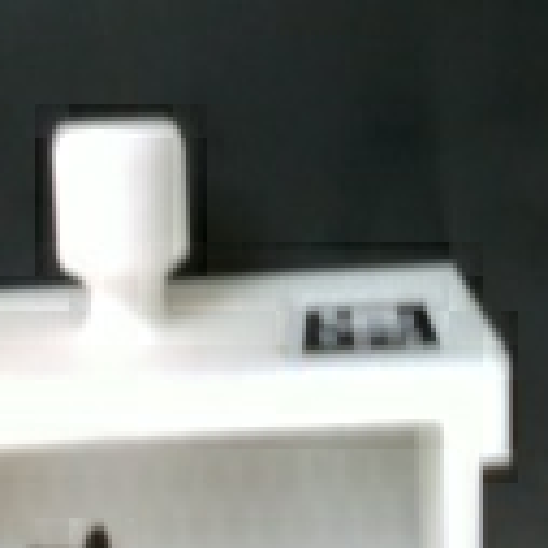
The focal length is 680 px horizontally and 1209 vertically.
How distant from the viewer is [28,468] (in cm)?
13.9

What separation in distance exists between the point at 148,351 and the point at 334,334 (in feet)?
0.088

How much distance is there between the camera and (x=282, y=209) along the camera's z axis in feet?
0.427

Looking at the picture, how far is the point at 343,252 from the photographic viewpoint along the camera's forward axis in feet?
0.427

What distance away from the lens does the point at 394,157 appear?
12.7cm

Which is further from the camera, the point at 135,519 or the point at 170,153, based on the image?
the point at 135,519

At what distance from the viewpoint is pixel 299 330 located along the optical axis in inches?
4.10

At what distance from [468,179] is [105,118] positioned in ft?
0.224

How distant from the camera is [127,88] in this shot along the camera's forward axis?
0.130 metres

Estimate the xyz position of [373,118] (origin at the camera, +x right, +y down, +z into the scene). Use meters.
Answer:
(0.019, -0.016, 0.126)

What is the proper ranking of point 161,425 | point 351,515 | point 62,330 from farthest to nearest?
point 351,515 > point 62,330 > point 161,425

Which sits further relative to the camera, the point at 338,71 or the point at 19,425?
the point at 338,71

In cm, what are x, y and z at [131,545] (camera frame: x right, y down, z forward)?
(-2.8, 3.0, 13.9)

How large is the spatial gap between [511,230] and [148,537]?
7.8 cm

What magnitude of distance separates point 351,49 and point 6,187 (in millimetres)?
66

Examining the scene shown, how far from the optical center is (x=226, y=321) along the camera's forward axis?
4.36 inches

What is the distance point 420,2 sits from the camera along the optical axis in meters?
0.123

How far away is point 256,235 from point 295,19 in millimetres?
24

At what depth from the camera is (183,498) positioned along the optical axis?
13.7 centimetres

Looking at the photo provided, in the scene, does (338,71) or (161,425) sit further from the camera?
(338,71)

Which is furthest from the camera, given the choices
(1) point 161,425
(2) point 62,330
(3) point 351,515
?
(3) point 351,515

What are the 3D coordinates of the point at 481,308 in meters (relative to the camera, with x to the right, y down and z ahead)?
(0.040, 0.004, 0.129)

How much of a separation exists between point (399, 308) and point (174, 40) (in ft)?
0.166
